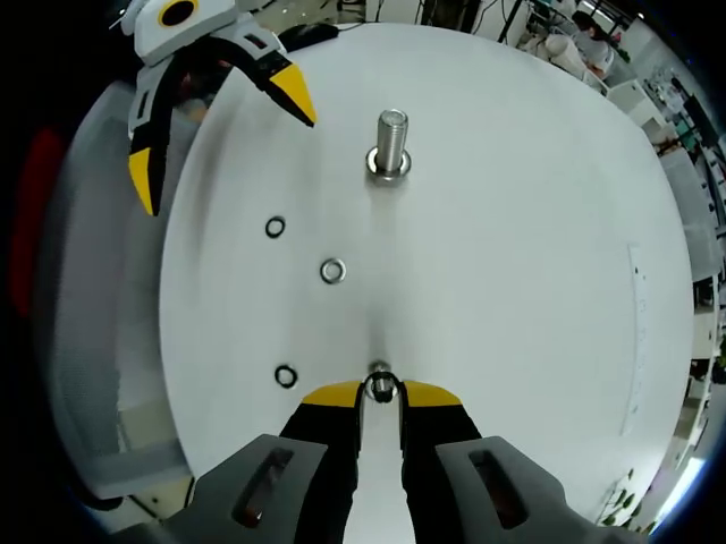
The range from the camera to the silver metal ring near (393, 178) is 17.5 cm.
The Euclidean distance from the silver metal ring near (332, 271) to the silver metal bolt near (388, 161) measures 9.2 cm.
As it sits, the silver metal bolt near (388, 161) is 6.8 cm tall.
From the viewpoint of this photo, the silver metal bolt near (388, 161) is 16.3 cm away.
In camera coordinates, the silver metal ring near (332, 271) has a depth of 17.8 cm.
